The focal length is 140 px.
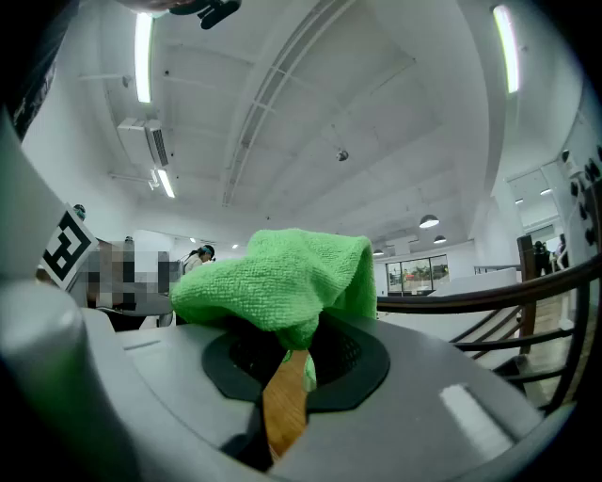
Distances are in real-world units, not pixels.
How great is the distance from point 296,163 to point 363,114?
1.724 metres

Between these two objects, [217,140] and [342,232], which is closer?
[217,140]

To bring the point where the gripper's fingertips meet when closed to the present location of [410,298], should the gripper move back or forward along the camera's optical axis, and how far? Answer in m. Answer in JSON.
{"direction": "forward", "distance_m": 0.426}

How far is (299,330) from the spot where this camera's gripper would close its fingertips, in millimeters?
35

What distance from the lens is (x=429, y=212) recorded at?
393.1 cm

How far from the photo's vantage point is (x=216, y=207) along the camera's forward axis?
4.278 m

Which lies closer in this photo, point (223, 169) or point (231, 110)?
point (231, 110)

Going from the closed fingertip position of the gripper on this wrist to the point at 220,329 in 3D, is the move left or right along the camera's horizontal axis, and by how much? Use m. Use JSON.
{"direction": "left", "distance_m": 0.035}

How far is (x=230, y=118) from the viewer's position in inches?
71.25

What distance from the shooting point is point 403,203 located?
155.19 inches

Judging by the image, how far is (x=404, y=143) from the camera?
2267 millimetres

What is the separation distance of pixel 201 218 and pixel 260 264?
5128 mm

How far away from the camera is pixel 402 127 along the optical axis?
1.964 meters

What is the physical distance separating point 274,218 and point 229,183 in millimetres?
2177

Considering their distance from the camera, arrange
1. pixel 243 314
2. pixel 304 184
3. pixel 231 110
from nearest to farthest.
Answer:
pixel 243 314 < pixel 231 110 < pixel 304 184

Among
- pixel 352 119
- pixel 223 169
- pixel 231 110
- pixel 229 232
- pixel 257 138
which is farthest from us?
pixel 229 232

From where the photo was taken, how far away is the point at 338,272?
83 millimetres

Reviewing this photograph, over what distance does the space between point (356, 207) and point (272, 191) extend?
2773 millimetres

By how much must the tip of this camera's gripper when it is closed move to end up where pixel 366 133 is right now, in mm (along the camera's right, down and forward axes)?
(1245, -2012, 2132)

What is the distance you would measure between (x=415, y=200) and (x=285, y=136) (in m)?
4.187

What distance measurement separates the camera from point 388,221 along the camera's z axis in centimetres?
490.4

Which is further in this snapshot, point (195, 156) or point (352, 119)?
point (195, 156)

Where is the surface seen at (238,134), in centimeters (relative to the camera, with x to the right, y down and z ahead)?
(-113.2, -178.6, 206.7)

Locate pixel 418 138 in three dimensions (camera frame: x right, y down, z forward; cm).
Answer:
(239.5, -198.1, 207.6)

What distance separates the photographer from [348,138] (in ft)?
7.877

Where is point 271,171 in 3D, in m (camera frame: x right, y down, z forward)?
(-0.763, -1.555, 3.276)

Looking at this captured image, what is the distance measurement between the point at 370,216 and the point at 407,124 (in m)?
3.344
